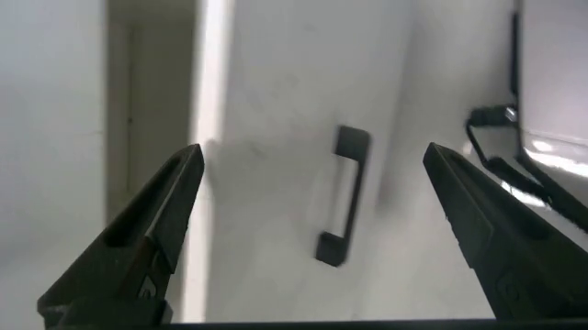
**Find out if the surface at 8,224 is farther than 8cm from the camera**
yes

**Need depth of the surface at 142,36 from the camera. Tell me briefly.**
That's 18.8cm.

**What is the depth value of the surface at 29,105? Tell me briefly.**
15.3cm, roughly.

**In this image, which is closer: the surface at 178,32 or the surface at 53,145? Tell me briefly.**
Should be the surface at 53,145.

**Which sits closer to the camera, the surface at 453,181 or the surface at 87,97, in this frame? Tell me briefly.**
the surface at 453,181

**I'd like to know the distance between the surface at 453,181 and the surface at 8,224. Tell me briefly.**
Straight line: 21.7cm.

